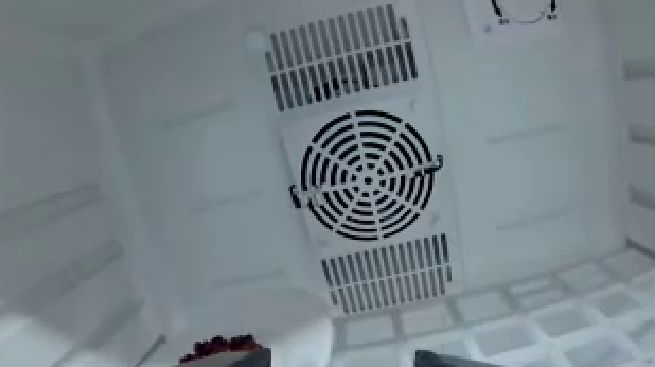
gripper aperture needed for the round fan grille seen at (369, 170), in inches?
Probably around 3.3 in.
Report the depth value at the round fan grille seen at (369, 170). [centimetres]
Looks like 19.0 cm.
